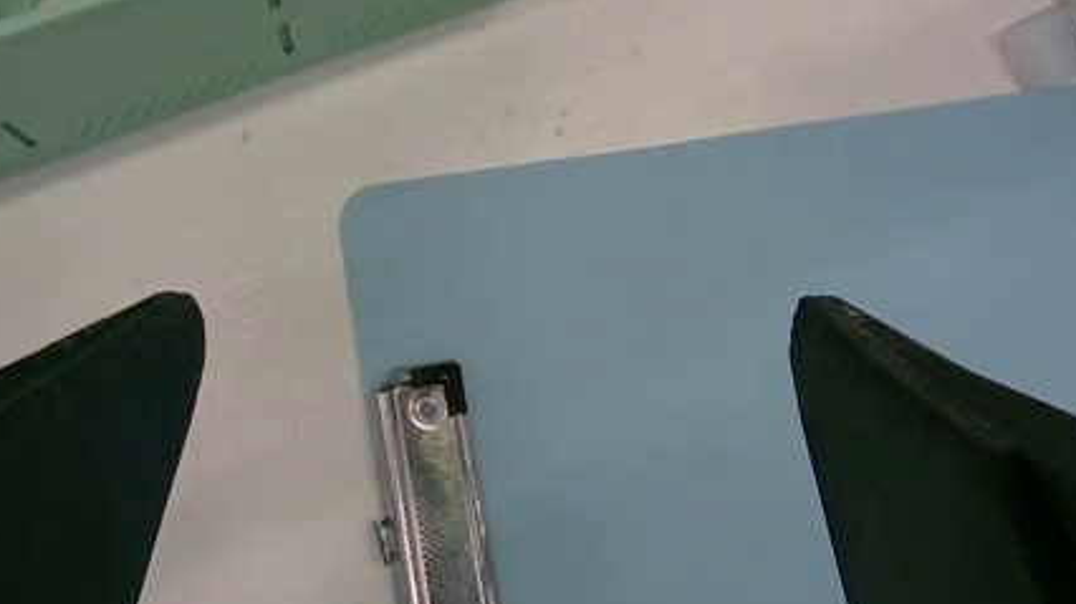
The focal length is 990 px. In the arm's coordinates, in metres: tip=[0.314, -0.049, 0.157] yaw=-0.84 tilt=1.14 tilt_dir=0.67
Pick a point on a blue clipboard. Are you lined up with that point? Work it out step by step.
Blue clipboard: at (612, 296)
Spot straight below the gripper: (450, 393)
Offset right in the image ≈ 0.053 m
Offset up in the image ≈ 0.032 m
Image right, in the arm's axes = (cos(yaw), sin(yaw)) = (cos(-0.84), sin(-0.84)) = (0.667, -0.745)
Image up, in the arm's axes = (-sin(yaw), cos(yaw)) = (0.745, 0.667)
Move = offset right · image right + offset up · image up = 0.053 · (0.667, -0.745) + 0.032 · (0.745, 0.667) = (0.059, -0.018) m
Goal = tip + move = (0.314, -0.049) + (0.059, -0.018) = (0.373, -0.067) m
Distance to move = √(0.059² + (-0.018)²) = 0.062 m
Lined up (within 0.02 m)? 0.062 ≥ 0.02, so no
